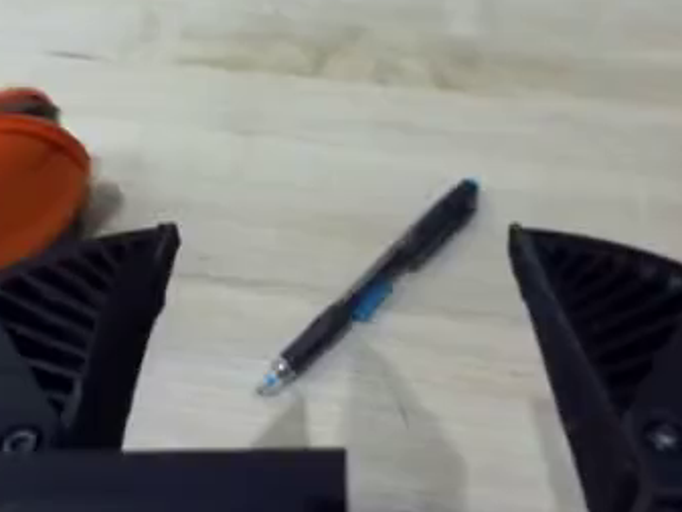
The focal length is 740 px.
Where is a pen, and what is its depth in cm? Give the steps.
Location: (452, 211)
Edges: (262, 393), (477, 190)
Apparent size = √((477 - 262)² + (393 - 190)²) = 296 px
Real size ≈ 14.0 cm
Distance from the camera = focal length · real size / apparent size = 740 · 14.0 / 296 = 35.0 cm
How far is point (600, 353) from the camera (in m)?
0.130
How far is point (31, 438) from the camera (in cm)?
10.9
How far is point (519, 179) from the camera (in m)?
0.377
